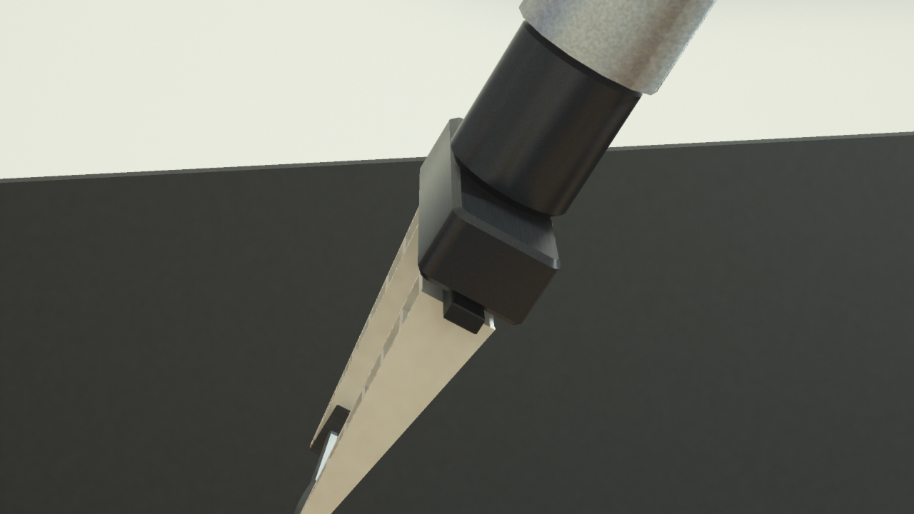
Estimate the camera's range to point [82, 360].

918 mm

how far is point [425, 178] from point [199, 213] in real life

434 mm

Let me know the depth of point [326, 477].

499 mm

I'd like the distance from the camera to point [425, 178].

512 mm

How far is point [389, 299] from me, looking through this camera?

530 mm

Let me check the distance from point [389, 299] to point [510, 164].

89 mm

